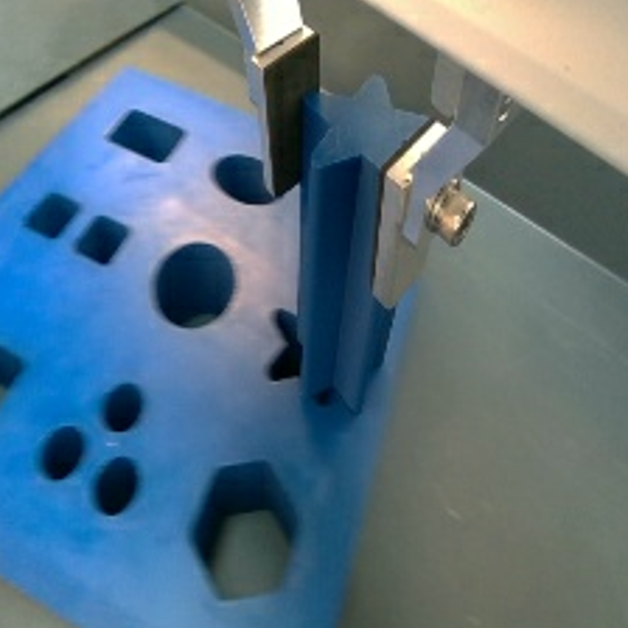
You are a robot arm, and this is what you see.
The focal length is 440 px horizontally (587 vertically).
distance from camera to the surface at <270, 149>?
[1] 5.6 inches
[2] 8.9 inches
1

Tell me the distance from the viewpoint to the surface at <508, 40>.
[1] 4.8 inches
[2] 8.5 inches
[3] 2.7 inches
3

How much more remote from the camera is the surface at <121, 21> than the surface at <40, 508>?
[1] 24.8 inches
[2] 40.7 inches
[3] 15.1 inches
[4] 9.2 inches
4

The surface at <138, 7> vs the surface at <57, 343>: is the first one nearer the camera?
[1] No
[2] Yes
1

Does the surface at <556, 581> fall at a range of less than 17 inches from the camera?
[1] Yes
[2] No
1

